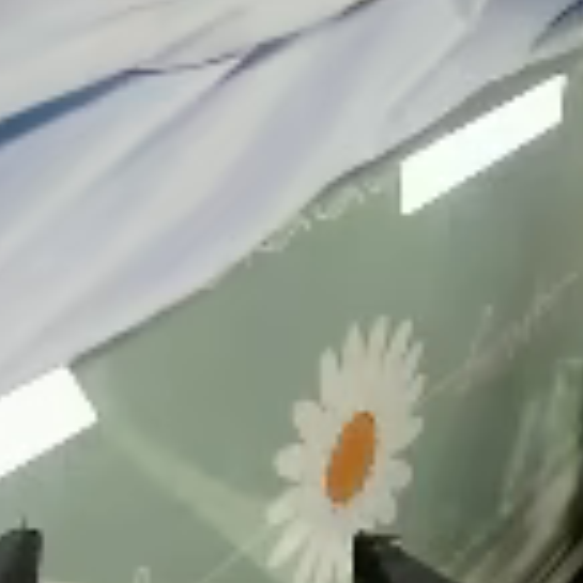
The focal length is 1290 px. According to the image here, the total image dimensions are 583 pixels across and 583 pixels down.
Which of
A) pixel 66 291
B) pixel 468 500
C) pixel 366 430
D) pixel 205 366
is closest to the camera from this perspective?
pixel 66 291

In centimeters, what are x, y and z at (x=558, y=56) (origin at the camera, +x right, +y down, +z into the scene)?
(12.3, -10.8, 60.8)

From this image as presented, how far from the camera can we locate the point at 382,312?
0.51 m

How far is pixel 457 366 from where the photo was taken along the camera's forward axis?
0.59 m

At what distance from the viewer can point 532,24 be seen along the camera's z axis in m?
0.56

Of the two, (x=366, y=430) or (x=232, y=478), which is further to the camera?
(x=366, y=430)

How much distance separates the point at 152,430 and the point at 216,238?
63 mm

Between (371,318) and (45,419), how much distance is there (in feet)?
0.61

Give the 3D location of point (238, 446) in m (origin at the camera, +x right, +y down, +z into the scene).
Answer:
(-0.018, 0.054, 0.442)

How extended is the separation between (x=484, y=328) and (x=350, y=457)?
0.398ft

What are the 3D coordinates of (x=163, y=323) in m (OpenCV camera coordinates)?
(-0.039, 0.010, 0.390)

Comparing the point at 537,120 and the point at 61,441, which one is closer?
the point at 61,441

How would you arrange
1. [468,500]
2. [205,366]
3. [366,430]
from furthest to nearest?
[468,500], [366,430], [205,366]

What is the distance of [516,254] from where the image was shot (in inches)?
24.37

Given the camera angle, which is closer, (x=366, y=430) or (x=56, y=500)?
(x=56, y=500)

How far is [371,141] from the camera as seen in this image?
1.548 feet

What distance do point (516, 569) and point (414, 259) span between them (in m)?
0.27

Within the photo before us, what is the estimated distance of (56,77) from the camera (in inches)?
12.82

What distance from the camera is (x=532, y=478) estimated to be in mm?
712

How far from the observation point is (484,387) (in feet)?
2.04

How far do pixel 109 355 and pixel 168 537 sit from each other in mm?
79

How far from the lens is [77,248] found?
0.35m

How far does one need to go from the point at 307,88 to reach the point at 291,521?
16.5 cm
